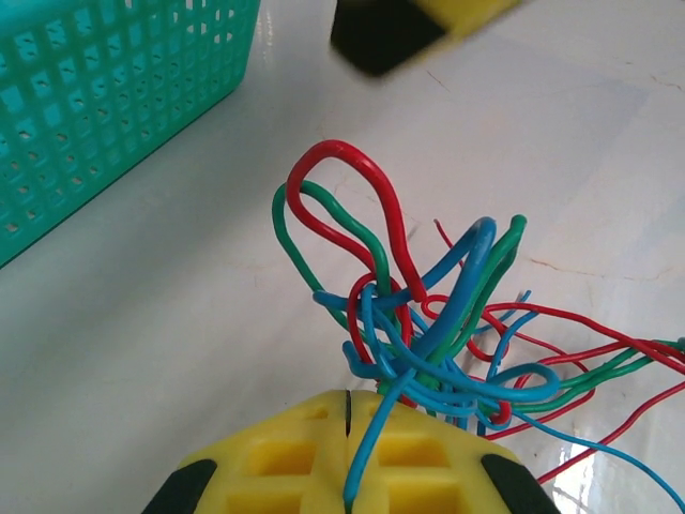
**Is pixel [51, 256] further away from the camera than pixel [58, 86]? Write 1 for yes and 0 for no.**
1

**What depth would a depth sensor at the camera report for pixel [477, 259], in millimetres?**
approx. 73 millimeters

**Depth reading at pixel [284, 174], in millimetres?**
approx. 227 millimeters

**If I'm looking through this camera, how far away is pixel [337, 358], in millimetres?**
approx. 169 millimeters

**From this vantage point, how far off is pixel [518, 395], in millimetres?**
approx. 82 millimeters

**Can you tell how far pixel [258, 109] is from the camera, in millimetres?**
approx. 258 millimeters

